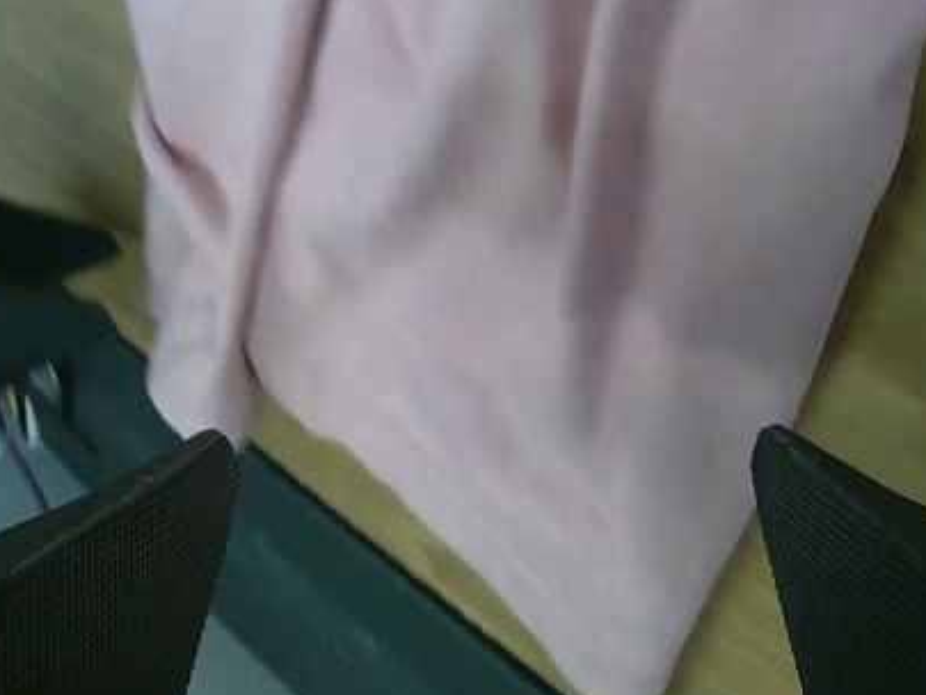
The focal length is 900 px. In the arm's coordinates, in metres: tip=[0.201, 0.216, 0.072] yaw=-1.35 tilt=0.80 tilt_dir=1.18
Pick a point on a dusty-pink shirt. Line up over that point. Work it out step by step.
Dusty-pink shirt: pixel (565, 117)
Where the gripper would land: (672, 328)
Error right in the image ≈ -0.027 m
Error up in the image ≈ 0.041 m
Image right, in the arm's axes = (cos(yaw), sin(yaw)) = (cos(-1.35), sin(-1.35)) = (0.219, -0.976)
Image up, in the arm's axes = (-sin(yaw), cos(yaw)) = (0.976, 0.219)
Move = error right · image right + error up · image up = -0.027 · (0.219, -0.976) + 0.041 · (0.976, 0.219) = (0.034, 0.035) m
Target = tip + move = (0.201, 0.216) + (0.034, 0.035) = (0.235, 0.251) m
Length of the move = √(0.034² + 0.035²) = 0.049 m
Lined up to begin with (within 0.02 m)? 0.049 ≥ 0.02, so no
